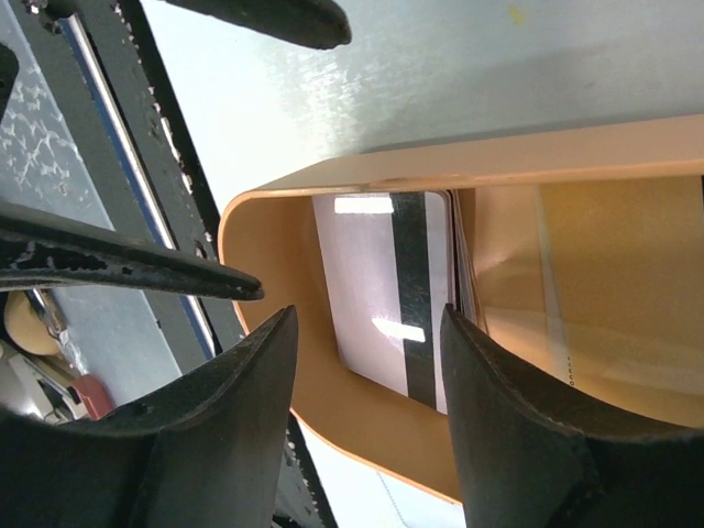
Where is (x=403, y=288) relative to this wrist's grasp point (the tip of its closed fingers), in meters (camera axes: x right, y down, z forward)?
(0.012, -0.009, 0.004)

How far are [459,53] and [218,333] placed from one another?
239 millimetres

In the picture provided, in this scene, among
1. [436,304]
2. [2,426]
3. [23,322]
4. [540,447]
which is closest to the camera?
[2,426]

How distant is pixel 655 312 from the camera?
11.4 cm

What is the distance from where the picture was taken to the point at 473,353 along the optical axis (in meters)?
0.103

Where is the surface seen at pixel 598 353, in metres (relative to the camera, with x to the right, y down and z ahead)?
(0.069, 0.025, 0.129)

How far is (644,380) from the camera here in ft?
0.407

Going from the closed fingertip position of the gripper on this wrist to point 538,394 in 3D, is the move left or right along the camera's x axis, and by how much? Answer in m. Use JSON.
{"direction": "right", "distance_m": 0.027}

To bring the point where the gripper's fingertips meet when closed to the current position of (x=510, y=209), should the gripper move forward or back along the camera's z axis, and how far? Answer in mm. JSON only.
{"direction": "back", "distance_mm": 20}

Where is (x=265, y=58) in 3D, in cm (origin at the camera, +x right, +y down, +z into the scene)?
(-3.1, -7.5, 17.4)

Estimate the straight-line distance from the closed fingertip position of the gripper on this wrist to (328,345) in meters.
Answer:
0.043

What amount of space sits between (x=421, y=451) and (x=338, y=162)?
3.99 inches

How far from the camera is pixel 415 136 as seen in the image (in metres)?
0.146

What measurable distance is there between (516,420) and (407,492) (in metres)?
0.198

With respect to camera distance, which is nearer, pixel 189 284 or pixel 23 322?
pixel 189 284

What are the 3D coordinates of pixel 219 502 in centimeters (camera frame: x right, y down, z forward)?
(-2.0, 3.7, 7.3)

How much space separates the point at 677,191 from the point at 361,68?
9.5cm

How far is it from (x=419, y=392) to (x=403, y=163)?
85 millimetres

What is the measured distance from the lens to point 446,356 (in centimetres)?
13.4

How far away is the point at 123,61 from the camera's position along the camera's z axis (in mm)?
238

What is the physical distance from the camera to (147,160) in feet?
0.874

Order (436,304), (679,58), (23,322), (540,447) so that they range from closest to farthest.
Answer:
(540,447)
(679,58)
(436,304)
(23,322)

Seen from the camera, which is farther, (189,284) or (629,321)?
(629,321)

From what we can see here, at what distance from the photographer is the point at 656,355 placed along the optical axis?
119 mm

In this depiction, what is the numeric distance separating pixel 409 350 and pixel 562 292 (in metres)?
0.056

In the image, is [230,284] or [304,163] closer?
[230,284]

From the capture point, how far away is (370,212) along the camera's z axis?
150mm
